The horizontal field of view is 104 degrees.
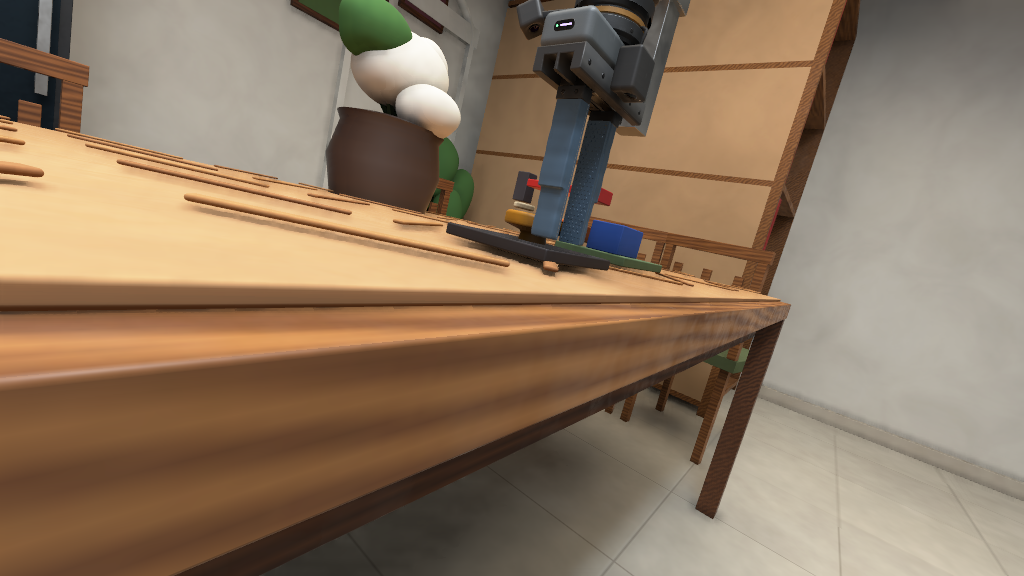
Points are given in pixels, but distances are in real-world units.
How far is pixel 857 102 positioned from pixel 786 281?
1259 millimetres

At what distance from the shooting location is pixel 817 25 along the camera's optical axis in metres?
2.01

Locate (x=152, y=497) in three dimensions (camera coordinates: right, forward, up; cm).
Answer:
(-7.0, 7.9, -4.1)

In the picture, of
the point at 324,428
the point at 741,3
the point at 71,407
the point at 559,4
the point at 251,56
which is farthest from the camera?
the point at 559,4

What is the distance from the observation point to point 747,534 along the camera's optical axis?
4.379 ft

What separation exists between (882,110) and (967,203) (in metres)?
0.75

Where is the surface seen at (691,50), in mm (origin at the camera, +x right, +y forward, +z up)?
(1051, 2378, 1391)

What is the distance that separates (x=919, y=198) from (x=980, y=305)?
705 millimetres

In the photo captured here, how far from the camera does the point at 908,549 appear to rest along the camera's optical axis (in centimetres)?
147.6

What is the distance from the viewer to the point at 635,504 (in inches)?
53.13

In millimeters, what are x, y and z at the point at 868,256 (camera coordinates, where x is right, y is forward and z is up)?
(2342, 2667, 207)

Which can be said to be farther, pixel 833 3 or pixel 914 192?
pixel 914 192

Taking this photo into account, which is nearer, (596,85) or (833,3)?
(596,85)

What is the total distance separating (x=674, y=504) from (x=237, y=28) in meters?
3.23

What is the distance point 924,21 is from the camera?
2533mm

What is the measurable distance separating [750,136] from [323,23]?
271.6 centimetres

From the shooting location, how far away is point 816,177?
2846 mm

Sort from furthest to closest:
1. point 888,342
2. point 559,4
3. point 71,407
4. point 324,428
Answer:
point 559,4 > point 888,342 > point 324,428 > point 71,407

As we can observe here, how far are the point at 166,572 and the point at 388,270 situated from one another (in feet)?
0.37

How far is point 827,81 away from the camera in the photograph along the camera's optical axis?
2.72 meters

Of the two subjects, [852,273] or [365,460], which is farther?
[852,273]

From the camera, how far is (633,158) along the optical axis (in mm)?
2578

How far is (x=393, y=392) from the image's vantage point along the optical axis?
0.12 m
